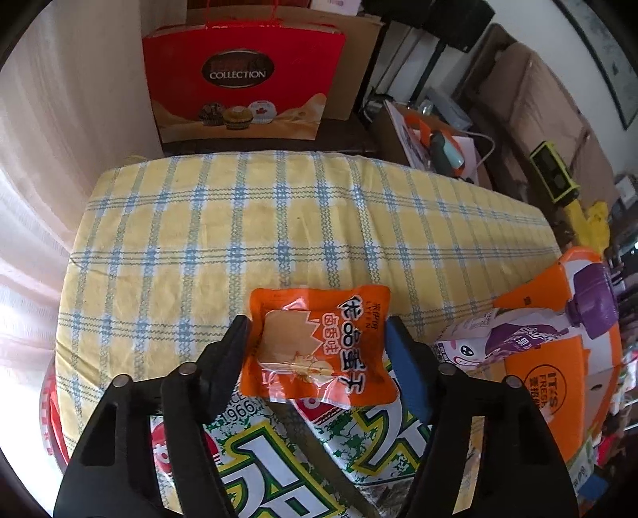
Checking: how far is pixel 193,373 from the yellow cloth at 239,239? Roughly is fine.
Measured point to point, pixel 193,373 and the yellow cloth at 239,239 are 0.09 meters apart.
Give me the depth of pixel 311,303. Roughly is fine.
The distance between the lens and pixel 311,303 is 0.13 meters.
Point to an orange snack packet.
319,347
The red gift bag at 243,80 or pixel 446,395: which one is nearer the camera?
Between pixel 446,395 and the red gift bag at 243,80, the nearer to the camera turns out to be pixel 446,395.
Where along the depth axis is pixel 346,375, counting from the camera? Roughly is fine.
The estimated depth of pixel 346,375 from the camera is 0.11 meters.
